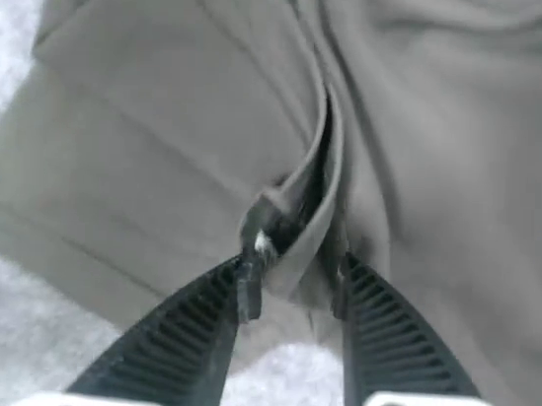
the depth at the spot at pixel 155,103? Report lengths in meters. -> The depth is 0.137 meters.
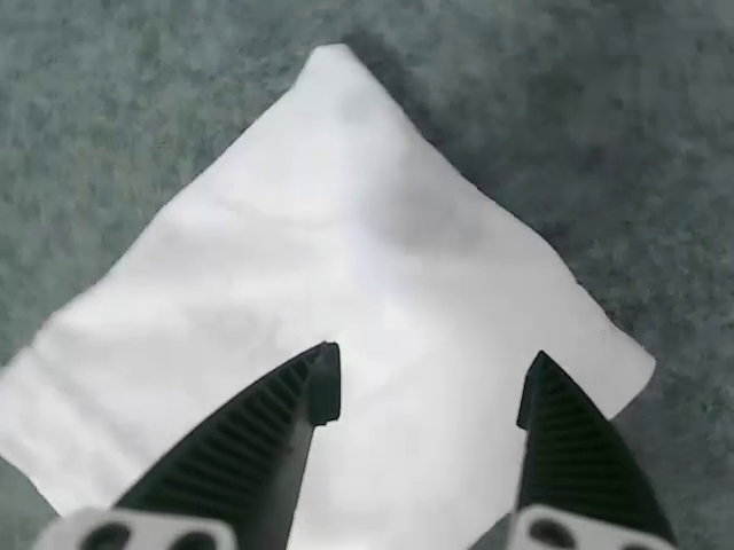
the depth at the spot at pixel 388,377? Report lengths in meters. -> The depth is 0.185 meters.
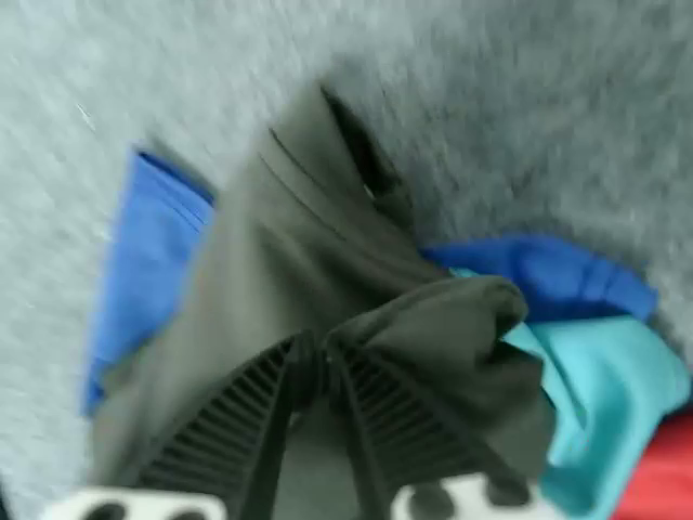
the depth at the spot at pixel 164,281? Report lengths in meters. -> The depth is 0.219 meters.
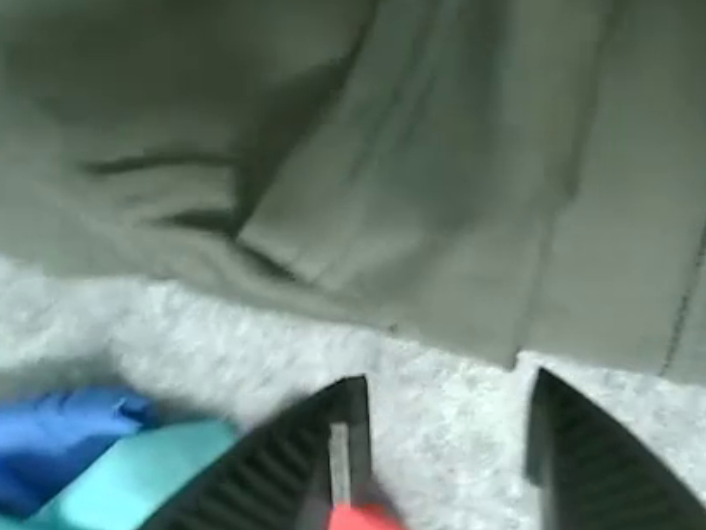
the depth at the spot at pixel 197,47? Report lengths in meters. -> The depth is 0.161 meters.
